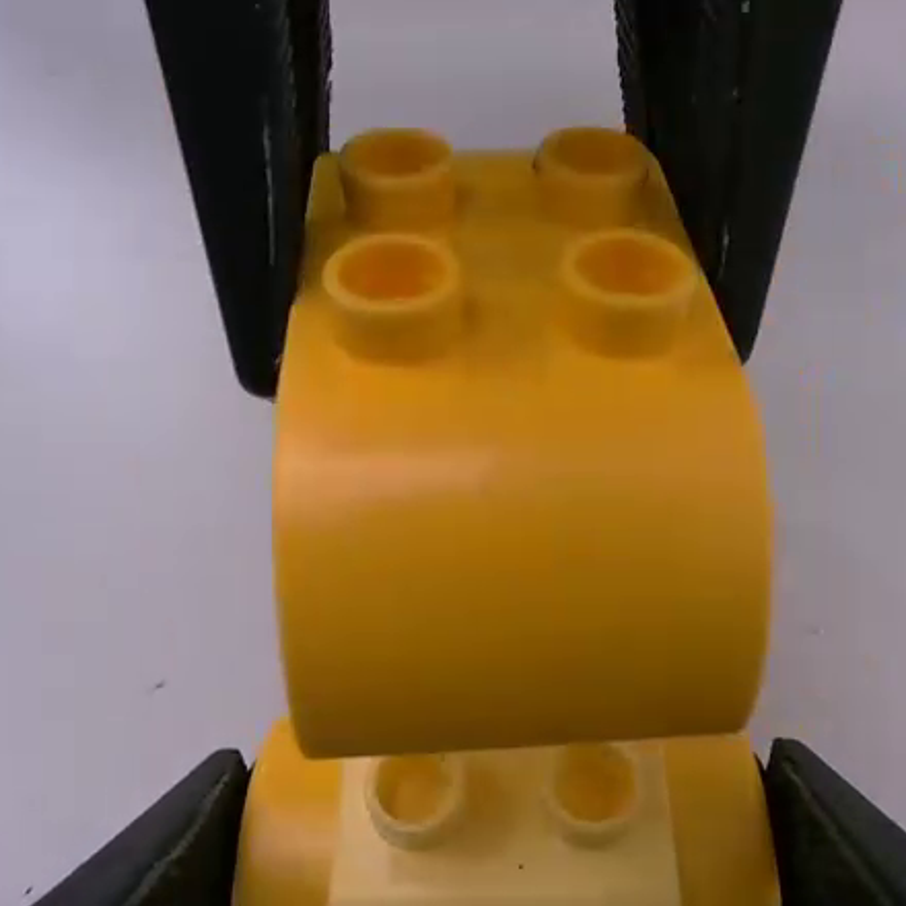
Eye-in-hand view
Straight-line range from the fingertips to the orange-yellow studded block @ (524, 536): 5.3 cm.
